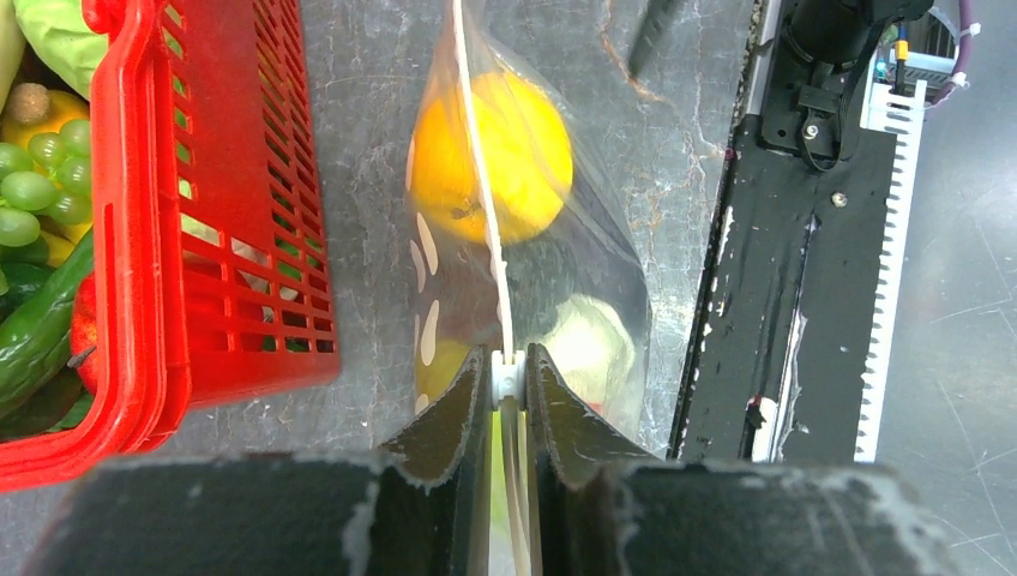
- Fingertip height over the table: 22.7 cm
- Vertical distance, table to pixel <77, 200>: 14.7 cm
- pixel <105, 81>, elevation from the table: 24.3 cm
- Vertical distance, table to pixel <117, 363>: 24.1 cm
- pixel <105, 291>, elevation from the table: 24.2 cm
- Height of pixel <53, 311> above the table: 15.8 cm
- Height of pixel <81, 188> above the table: 15.1 cm
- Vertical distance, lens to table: 37.7 cm
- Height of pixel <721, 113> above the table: 0.0 cm
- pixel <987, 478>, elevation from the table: 0.0 cm
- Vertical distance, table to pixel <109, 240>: 24.1 cm
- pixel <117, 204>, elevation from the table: 24.2 cm
